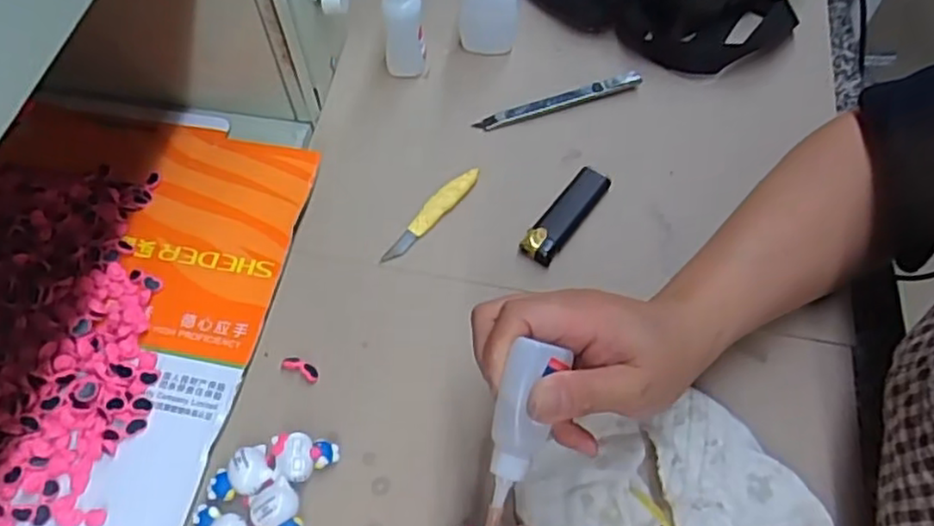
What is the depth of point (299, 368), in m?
0.407
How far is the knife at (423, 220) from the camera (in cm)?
46.4
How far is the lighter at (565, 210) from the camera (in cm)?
45.7
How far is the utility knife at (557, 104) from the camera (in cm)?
51.1
